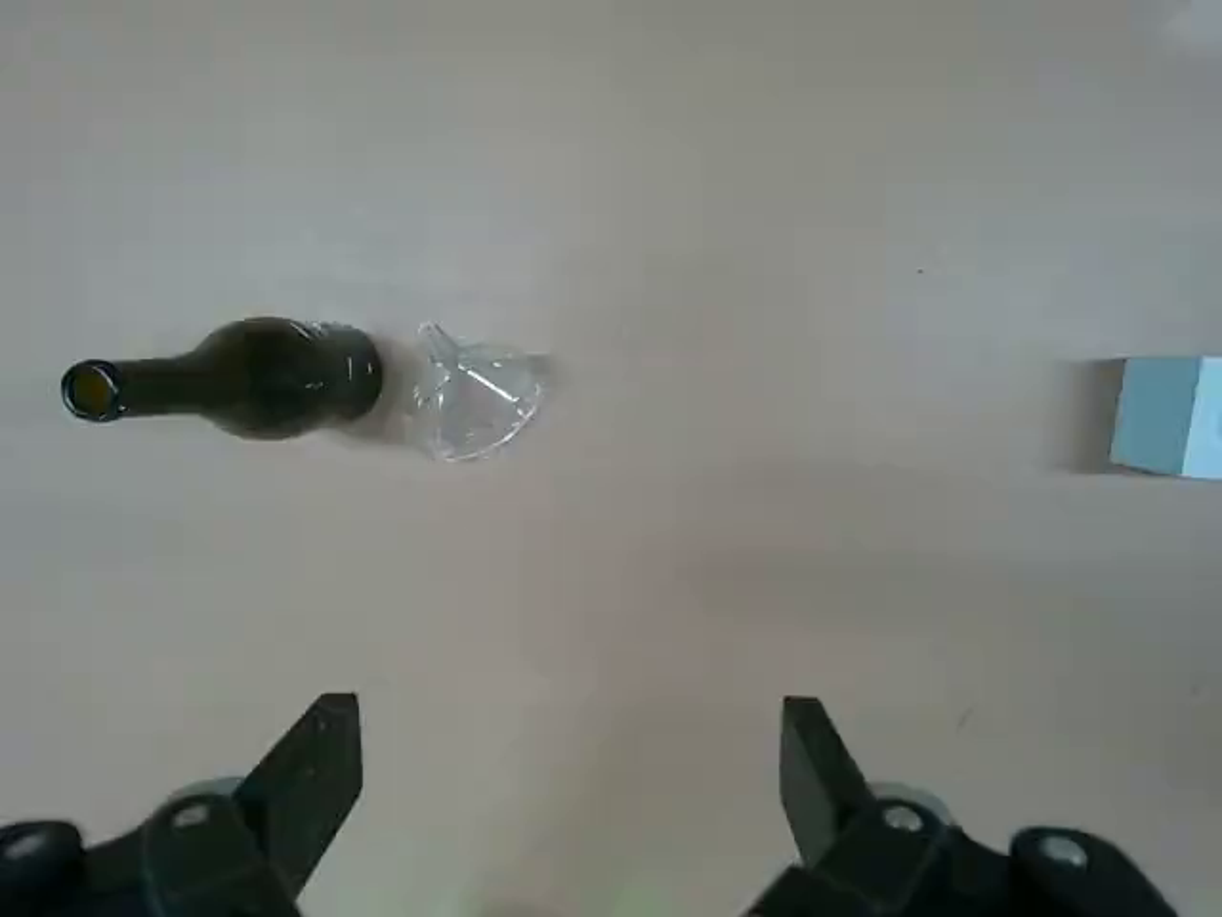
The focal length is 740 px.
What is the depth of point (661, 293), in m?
0.616
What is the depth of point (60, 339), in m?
0.627
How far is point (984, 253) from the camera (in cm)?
60.8
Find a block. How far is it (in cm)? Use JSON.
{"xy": [1169, 419], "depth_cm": 56.7}
